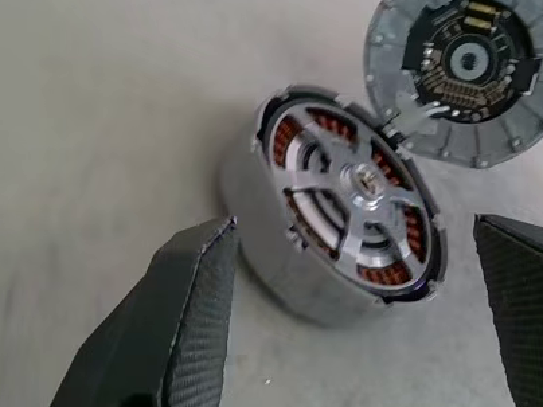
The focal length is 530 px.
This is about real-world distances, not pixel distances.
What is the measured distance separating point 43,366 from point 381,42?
173mm

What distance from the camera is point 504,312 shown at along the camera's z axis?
0.300 feet

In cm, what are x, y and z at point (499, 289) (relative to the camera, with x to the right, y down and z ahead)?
(4.1, 1.6, 9.5)

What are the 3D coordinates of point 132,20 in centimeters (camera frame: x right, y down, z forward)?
(-5.7, -7.5, 21.5)

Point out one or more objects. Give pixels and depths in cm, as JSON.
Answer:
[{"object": "spoked rotor", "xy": [352, 195], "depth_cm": 20.2}]

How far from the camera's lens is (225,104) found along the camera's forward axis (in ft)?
0.73

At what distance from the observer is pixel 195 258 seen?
0.08m

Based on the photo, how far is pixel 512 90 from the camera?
0.688ft

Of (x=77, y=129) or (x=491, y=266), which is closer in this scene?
(x=491, y=266)

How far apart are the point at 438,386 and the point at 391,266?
0.06 metres

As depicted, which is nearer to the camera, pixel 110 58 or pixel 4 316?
pixel 4 316

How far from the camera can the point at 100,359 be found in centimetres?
6.5

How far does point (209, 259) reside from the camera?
83mm

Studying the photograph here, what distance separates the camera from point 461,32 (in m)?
0.21

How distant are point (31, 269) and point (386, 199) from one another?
0.427ft

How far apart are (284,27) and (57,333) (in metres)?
0.21

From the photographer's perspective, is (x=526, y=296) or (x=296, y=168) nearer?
(x=526, y=296)

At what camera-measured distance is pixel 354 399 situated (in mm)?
183
